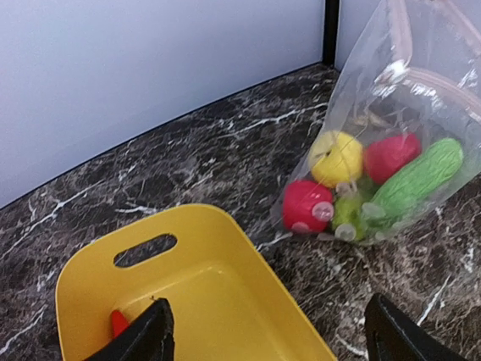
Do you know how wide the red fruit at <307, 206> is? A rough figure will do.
About 61 mm across.
